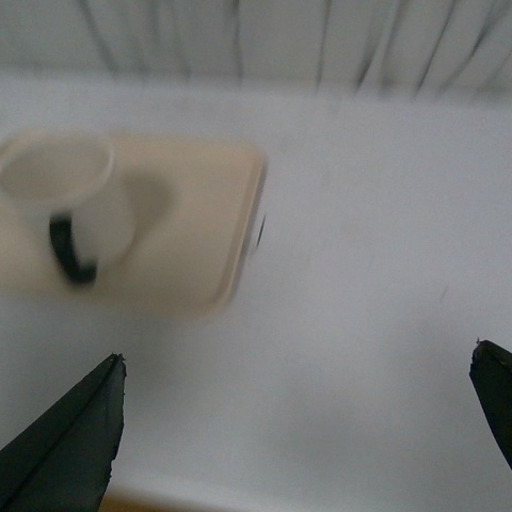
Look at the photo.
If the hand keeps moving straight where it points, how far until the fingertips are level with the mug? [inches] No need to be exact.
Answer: Approx. 8 inches.
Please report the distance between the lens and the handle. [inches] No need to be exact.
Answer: It's roughly 13 inches from the lens.
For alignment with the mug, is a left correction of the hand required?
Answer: Yes.
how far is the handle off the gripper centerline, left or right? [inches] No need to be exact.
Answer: That's 6 inches to the left.
